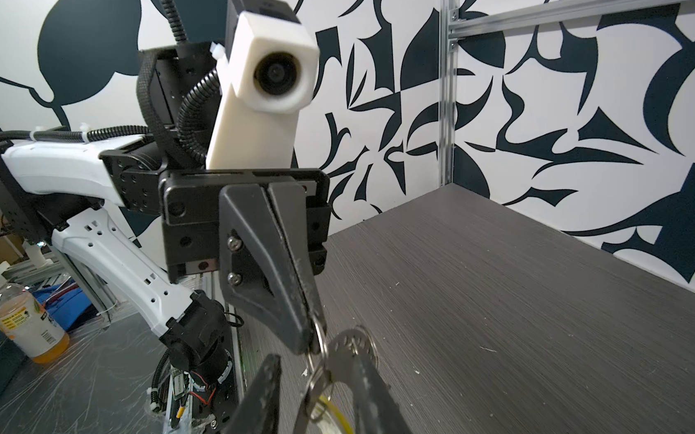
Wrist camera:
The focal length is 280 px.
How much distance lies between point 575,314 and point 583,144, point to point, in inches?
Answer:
12.5 inches
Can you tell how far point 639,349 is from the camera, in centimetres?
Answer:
44.5 centimetres
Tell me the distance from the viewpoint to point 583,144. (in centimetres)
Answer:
60.1 centimetres
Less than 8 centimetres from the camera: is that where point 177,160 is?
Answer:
No
